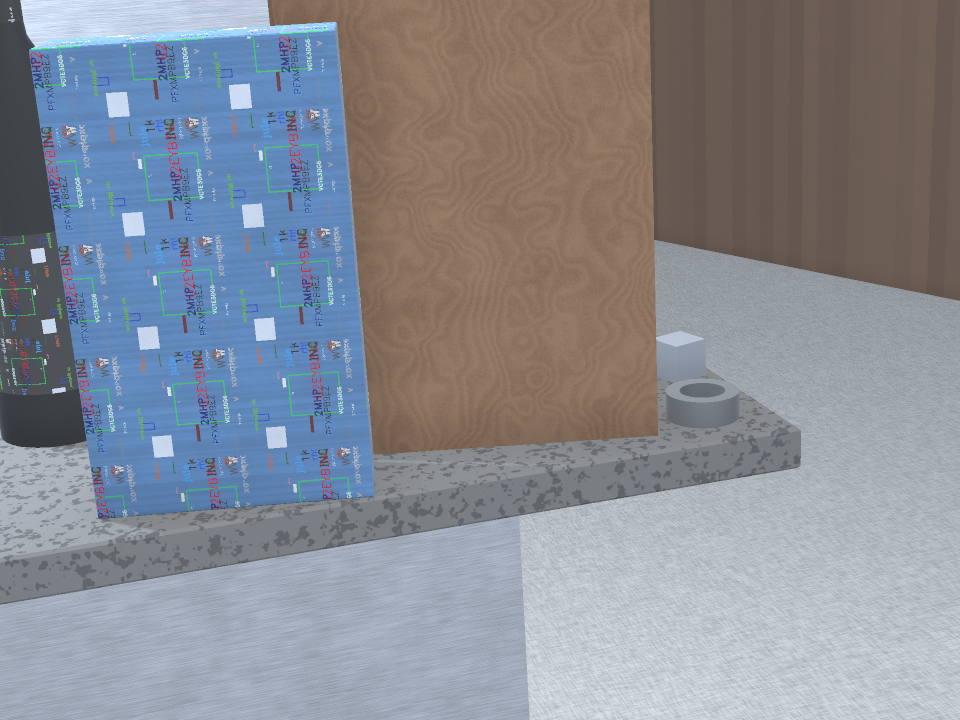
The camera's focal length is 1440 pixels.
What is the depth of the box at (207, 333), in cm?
88.0
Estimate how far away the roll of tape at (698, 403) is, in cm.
98.0
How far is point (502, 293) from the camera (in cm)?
95.2
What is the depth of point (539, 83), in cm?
91.1
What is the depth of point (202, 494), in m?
0.902
